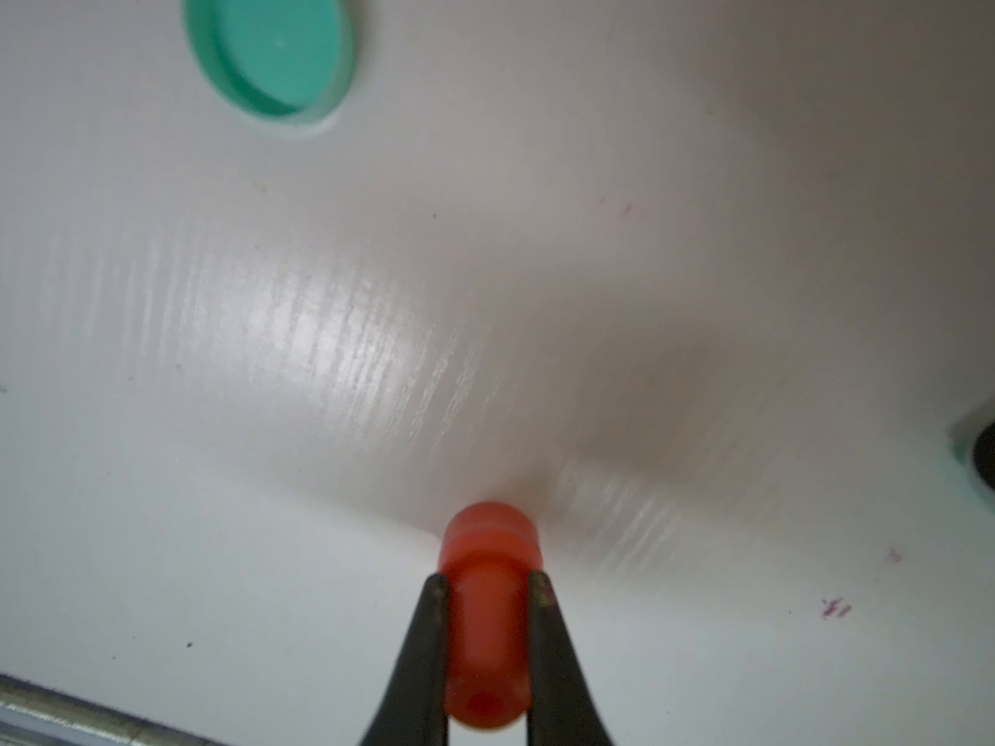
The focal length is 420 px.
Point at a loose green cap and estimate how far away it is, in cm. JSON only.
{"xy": [273, 55], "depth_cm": 7.2}
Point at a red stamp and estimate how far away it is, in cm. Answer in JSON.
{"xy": [487, 620], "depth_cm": 7.5}
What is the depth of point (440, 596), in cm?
8.0
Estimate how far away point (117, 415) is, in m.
0.095
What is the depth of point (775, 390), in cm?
9.4
